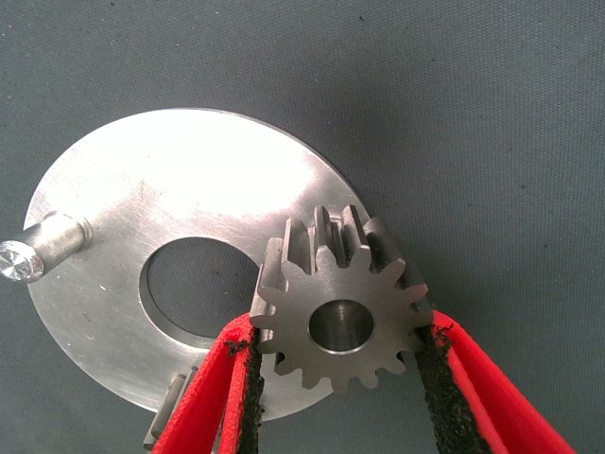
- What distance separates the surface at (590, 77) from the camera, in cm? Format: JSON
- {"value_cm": 11}
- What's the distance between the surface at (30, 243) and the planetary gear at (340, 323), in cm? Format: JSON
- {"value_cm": 9}
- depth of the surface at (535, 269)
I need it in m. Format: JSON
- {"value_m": 0.14}
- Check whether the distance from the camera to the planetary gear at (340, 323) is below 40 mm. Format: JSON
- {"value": false}
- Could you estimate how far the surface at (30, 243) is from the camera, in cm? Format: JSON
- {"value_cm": 11}
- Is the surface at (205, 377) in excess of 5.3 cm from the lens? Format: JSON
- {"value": true}
